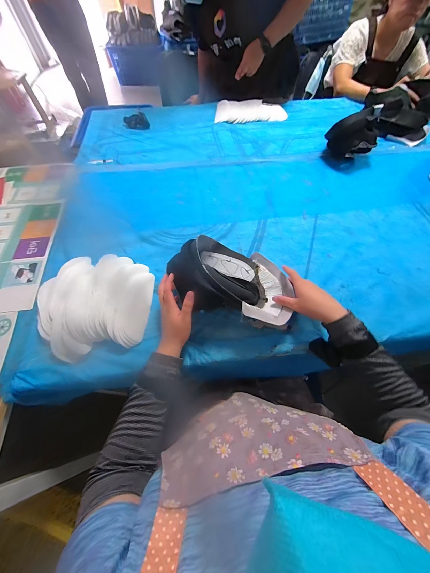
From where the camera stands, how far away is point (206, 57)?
1.064 meters

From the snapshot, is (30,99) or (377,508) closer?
(377,508)

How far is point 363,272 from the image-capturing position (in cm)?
58.3

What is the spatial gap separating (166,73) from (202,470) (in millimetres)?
2143

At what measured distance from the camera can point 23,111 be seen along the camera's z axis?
1875mm

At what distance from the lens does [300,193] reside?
73.1 cm

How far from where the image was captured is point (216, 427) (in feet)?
1.068

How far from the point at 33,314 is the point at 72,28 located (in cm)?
262.8

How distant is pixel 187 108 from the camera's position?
1019 millimetres

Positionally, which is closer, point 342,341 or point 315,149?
point 342,341

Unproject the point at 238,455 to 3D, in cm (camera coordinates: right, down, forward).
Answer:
(2.9, 21.1, 26.6)

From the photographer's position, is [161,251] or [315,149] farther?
[315,149]

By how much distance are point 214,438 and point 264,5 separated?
135.3 centimetres

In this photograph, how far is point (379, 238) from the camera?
65.0cm

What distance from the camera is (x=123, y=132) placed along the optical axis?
93.4 cm

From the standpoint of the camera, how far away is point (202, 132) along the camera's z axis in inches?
35.92

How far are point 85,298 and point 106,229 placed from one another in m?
0.255

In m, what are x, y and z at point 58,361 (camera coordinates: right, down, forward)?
(-0.328, 0.157, 0.448)

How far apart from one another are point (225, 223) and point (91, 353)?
19.42 inches

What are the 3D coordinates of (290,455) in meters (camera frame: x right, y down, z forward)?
(0.087, 0.196, 0.248)

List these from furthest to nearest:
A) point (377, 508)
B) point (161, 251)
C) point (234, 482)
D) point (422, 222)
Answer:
1. point (422, 222)
2. point (161, 251)
3. point (234, 482)
4. point (377, 508)

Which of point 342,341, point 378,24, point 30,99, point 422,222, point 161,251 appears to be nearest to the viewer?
point 342,341

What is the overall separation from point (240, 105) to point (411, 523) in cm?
132.3
